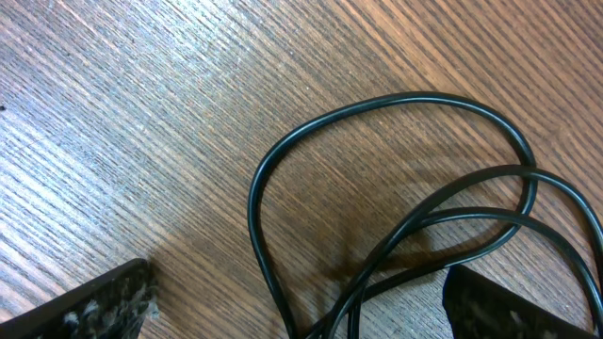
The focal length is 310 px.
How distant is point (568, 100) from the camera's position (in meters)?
0.100

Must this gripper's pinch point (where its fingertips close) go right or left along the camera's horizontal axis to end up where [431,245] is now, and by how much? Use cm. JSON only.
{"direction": "right", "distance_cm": 4.5}

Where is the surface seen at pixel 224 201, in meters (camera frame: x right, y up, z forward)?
(-0.025, -0.010, 0.097)

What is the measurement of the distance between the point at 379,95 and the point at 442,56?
24 mm

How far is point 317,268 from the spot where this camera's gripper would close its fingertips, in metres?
0.009

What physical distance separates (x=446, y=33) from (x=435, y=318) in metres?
0.096

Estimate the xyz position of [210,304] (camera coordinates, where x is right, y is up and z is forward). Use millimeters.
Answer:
(-31, -45, 101)

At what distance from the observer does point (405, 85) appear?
96 millimetres

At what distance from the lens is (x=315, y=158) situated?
0.097m

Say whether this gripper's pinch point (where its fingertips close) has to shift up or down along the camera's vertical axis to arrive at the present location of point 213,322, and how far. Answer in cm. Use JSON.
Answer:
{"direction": "down", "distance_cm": 1.8}

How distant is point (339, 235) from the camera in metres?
0.100

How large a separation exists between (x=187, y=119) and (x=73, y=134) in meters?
0.035

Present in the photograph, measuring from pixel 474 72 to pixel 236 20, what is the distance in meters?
0.076

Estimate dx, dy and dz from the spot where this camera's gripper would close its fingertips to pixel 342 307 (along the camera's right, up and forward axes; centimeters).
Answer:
(1.4, -1.0, 0.3)

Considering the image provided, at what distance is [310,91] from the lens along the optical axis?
9.5 centimetres

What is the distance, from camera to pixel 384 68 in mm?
96

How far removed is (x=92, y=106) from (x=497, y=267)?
0.142 m

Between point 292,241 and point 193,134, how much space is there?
4.6 centimetres

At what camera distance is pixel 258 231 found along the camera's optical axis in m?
0.097

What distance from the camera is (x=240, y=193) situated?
9.7 centimetres

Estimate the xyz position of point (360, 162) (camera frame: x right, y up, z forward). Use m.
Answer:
(0.019, 0.003, 0.098)

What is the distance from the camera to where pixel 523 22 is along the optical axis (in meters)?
0.096
